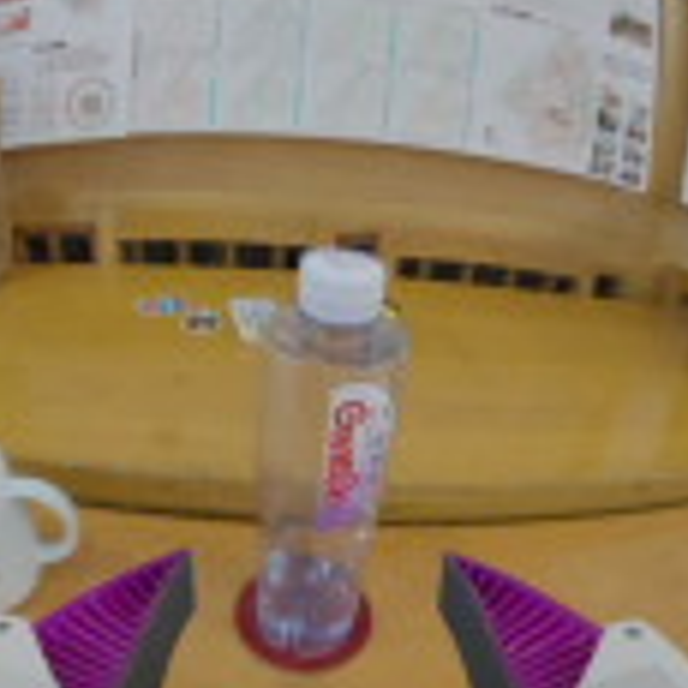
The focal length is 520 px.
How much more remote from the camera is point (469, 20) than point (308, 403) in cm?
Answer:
44.4 cm
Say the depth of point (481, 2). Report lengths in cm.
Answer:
62.7 cm
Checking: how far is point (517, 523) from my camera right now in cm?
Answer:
39.7 cm
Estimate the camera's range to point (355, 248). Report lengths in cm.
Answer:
78.1 cm
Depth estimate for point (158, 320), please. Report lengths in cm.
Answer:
56.7 cm
